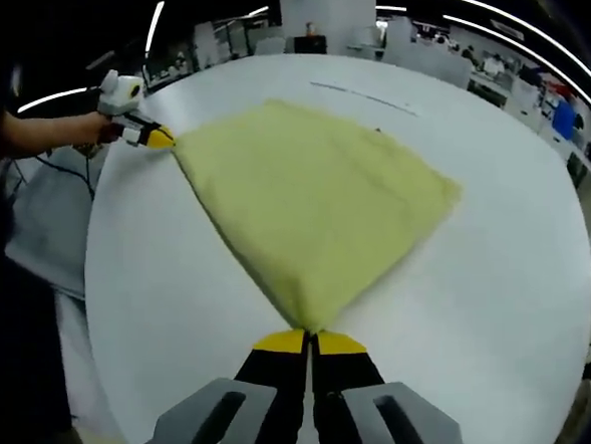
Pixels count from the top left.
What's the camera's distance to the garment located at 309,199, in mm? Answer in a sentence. The z-distance from the camera to the garment located at 309,199 is 175 mm.
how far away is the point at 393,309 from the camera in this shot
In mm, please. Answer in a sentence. Along the camera's viewing axis, the point at 393,309 is 116 mm out.
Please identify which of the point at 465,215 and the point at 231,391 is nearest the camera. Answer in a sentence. Of the point at 231,391 and the point at 465,215, the one nearer the lens is the point at 231,391.
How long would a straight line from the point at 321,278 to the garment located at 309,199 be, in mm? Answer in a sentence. The segment joining the point at 321,278 and the garment located at 309,199 has a length of 72 mm.
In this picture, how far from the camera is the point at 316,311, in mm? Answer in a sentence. The point at 316,311 has a depth from the camera of 115 mm.
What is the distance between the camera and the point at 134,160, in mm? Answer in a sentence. The point at 134,160 appears at a camera distance of 320 mm.
